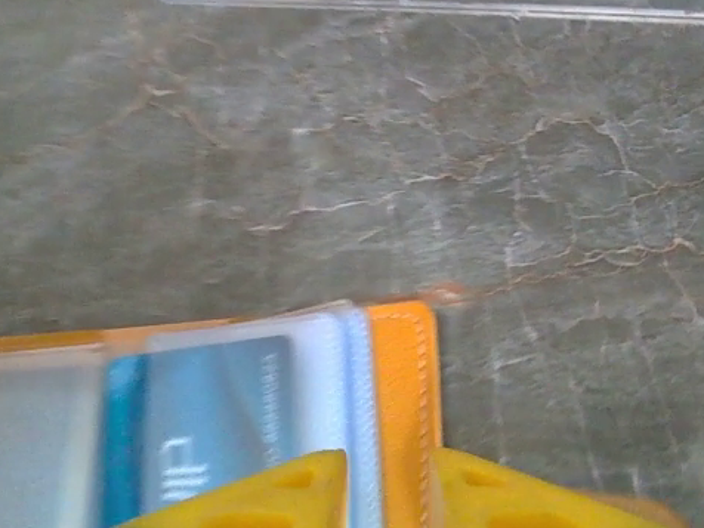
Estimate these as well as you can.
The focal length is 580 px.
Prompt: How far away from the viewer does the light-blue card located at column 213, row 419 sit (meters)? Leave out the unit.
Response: 0.141

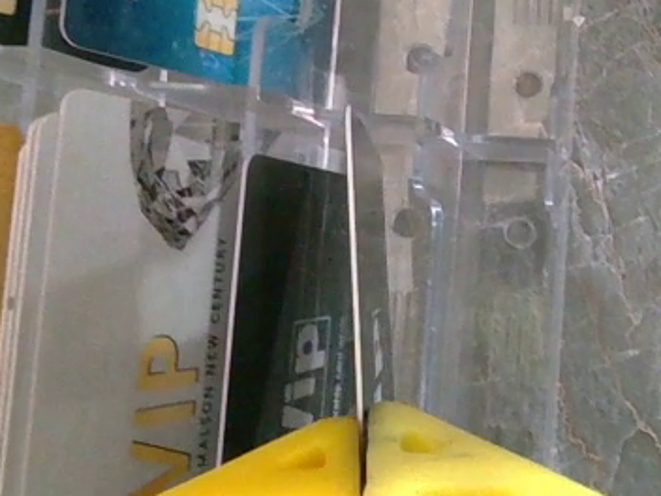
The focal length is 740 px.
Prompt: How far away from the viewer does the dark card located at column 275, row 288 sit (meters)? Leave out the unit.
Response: 0.125

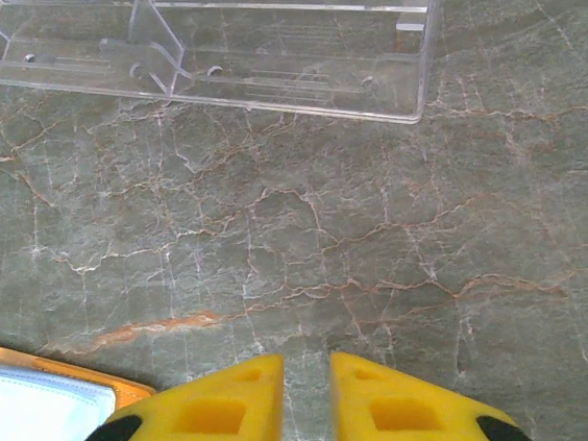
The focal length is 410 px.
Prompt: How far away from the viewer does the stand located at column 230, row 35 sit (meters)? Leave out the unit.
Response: 0.164

